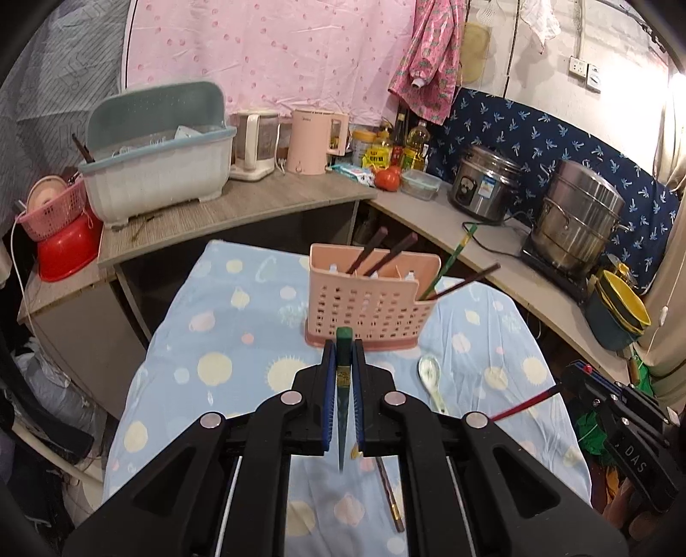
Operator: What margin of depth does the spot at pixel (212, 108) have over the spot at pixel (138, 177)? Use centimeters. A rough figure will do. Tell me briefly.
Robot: Estimated 14 centimeters.
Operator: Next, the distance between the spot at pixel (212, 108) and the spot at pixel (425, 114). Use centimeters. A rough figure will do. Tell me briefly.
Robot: roughly 97 centimeters
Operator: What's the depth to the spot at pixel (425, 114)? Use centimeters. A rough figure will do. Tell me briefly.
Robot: 106 centimeters from the camera.
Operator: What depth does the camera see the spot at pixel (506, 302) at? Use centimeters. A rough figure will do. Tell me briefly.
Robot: About 53 centimeters from the camera.
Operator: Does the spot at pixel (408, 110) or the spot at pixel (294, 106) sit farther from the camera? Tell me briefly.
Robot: The spot at pixel (408, 110) is deeper.
